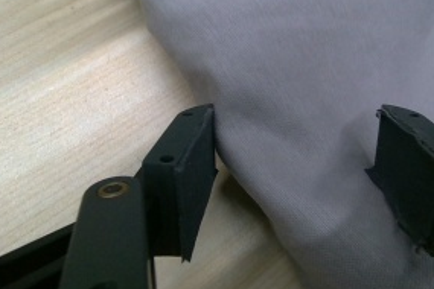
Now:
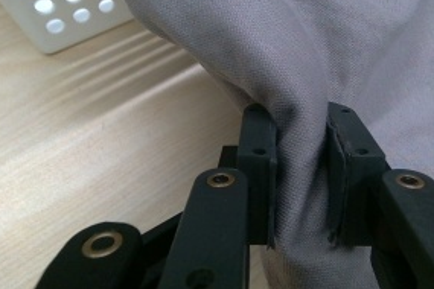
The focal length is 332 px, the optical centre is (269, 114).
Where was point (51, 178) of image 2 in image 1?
[32, 131]
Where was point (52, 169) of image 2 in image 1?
[34, 118]
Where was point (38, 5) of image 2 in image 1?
out of view
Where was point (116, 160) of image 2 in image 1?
[127, 106]
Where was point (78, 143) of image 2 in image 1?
[72, 82]
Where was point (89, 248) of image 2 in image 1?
on the gripper
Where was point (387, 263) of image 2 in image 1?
on the gripper
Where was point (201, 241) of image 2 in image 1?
on the gripper
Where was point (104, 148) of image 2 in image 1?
[109, 89]
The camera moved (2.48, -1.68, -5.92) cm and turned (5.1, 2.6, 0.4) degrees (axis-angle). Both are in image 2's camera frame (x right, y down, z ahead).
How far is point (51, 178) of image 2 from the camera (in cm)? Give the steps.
In image 1: (32, 131)
Lens distortion: small
With the camera's turn undone = (32, 131) rotated by (-5.1, -2.6, -0.4) degrees = (6, 164)
Shift in x = 6 - 51 = -45 px
Pixels from centre = 6 - 269 = -263 px
Depth = (focal length * move right - pixels from centre * move ahead) / shift = (332 * 2.48 - (-263) * (-5.92)) / (-45) = (823.36 - 1556.96) / (-45) = -733.6 / (-45) = 16.3 cm
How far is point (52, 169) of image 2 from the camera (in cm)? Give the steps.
In image 1: (34, 118)
Lens distortion: small
With the camera's turn undone = (34, 118) rotated by (-5.1, -2.6, -0.4) degrees = (9, 150)
Shift in x = 9 - 52 = -43 px
Pixels from centre = 9 - 269 = -260 px
Depth = (focal length * move right - pixels from centre * move ahead) / shift = (332 * 2.48 - (-260) * (-5.92)) / (-43) = (823.36 - 1539.2) / (-43) = -715.84 / (-43) = 16.6 cm
